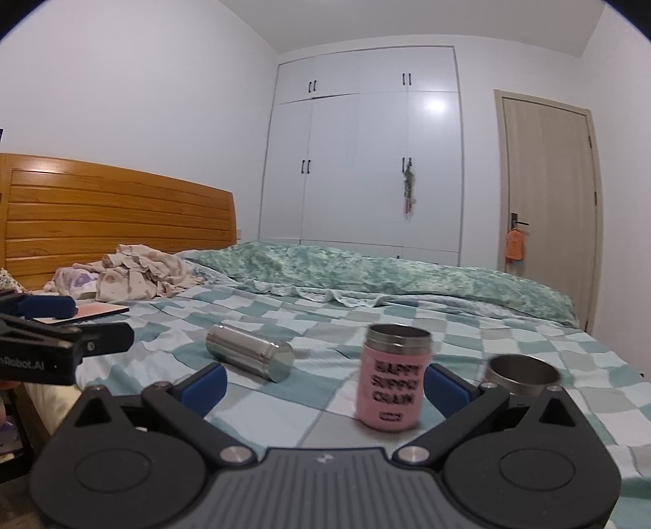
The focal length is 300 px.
**Tell me how wide the steel cup at x=249, y=352 is.**
roughly 5.6 cm

**Please compare the steel cup at x=249, y=352 and the upright pink cup at x=393, y=387 and say which is nearer to the camera.**
The upright pink cup, it seems.

